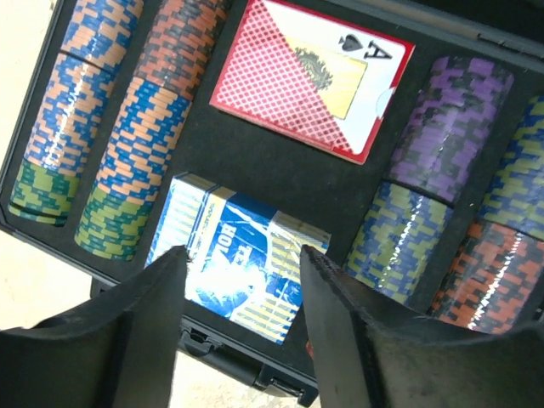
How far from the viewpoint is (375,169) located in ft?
0.672

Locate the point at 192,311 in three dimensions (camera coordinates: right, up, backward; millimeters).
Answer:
(-48, -65, -218)

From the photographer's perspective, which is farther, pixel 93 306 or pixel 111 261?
pixel 111 261

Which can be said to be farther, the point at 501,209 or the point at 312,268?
the point at 501,209

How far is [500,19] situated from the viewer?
18.9cm

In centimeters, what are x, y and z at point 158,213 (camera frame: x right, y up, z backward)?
(-6.9, -0.6, -22.0)

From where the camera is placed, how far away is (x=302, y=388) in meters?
0.216

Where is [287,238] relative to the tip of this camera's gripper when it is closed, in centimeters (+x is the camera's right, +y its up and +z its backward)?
(2.1, 1.0, -5.4)

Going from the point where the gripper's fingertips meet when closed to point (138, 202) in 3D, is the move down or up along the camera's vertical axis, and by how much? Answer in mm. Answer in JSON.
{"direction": "up", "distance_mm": 29}

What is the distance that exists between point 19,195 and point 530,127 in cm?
28.2

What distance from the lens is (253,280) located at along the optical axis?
0.205 meters

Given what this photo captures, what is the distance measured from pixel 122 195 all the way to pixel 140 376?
0.481 feet

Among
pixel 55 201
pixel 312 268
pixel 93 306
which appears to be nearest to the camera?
pixel 93 306

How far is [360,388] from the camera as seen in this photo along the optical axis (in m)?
0.072

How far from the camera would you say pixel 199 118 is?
0.703ft

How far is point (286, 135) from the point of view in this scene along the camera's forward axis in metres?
0.209

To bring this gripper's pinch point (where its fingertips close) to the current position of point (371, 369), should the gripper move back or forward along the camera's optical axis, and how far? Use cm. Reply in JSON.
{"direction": "back", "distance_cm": 8.1}

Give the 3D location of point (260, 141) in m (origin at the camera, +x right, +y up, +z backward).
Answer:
(-0.007, 0.035, -0.211)

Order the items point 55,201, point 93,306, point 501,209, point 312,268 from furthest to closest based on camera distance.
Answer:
point 55,201 → point 501,209 → point 312,268 → point 93,306

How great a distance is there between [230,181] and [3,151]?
0.717 feet

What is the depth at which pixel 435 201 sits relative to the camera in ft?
0.626

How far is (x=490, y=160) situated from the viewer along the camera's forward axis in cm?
19.8

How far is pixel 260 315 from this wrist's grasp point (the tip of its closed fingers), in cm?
6.9

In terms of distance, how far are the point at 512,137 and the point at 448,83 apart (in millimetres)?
45

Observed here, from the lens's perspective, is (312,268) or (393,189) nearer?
(312,268)

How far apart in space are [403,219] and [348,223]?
0.099 feet

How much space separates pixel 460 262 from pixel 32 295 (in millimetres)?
322
